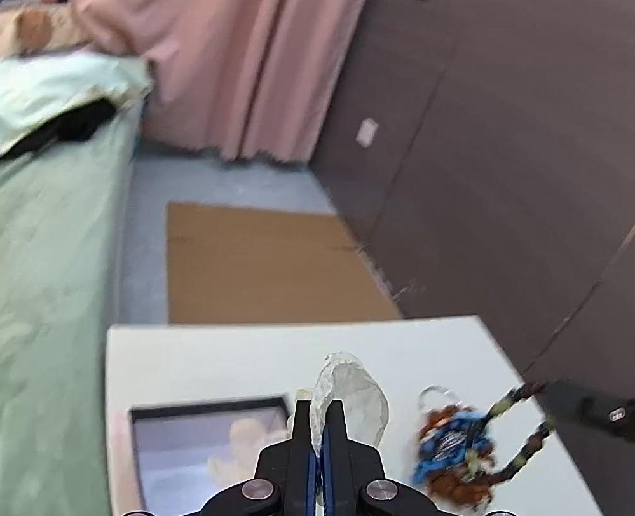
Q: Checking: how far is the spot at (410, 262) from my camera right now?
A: It's roughly 118.1 cm from the lens.
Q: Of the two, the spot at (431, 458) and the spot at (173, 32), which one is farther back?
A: It's the spot at (173, 32).
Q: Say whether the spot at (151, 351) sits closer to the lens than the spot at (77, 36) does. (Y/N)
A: Y
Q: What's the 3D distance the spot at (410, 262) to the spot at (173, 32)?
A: It's about 123.6 cm.
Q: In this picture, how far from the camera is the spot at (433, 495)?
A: Roughly 26.9 cm.
